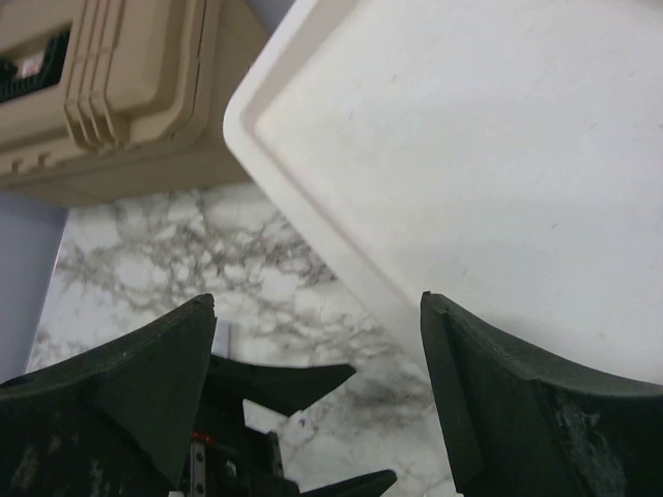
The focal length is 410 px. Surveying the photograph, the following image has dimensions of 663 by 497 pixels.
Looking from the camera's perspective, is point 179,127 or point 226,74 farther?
point 226,74

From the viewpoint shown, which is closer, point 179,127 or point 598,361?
point 598,361

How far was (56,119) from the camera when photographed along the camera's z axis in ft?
1.31

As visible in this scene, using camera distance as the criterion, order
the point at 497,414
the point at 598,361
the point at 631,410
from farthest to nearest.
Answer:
1. the point at 598,361
2. the point at 497,414
3. the point at 631,410

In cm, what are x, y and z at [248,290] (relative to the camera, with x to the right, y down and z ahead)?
(-11.1, 5.0, 51.9)

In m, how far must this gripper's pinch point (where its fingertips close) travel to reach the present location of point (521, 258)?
0.09

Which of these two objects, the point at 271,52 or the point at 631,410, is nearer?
the point at 631,410

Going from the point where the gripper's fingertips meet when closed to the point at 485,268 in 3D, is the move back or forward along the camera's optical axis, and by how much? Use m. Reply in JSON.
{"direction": "forward", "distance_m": 0.028}

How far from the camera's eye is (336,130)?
0.742 ft

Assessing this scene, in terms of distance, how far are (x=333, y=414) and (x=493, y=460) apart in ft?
1.25

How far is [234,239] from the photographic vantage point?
0.55 meters

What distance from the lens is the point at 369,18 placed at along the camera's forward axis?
234 mm

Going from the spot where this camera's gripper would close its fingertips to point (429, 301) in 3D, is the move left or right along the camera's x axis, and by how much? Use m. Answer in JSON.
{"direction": "right", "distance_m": 0.038}

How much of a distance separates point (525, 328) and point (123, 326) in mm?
584

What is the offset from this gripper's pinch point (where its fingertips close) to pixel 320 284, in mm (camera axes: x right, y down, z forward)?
(-11, 19, 330)

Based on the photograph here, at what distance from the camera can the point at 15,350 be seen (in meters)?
0.69

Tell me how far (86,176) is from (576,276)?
578 mm

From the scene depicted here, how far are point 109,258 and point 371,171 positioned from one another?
0.57m

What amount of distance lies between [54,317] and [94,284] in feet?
0.33

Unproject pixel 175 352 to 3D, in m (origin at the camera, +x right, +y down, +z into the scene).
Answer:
(-0.044, 0.028, 0.112)

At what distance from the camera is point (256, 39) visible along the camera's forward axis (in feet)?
1.66

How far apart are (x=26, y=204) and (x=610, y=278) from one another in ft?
2.77

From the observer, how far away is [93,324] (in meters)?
0.62

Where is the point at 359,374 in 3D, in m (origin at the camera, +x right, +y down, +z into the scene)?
(0.027, 0.132, 0.437)

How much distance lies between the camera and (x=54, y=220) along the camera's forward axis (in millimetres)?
739

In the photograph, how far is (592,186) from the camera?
16.7cm

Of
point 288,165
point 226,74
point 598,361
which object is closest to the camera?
point 598,361
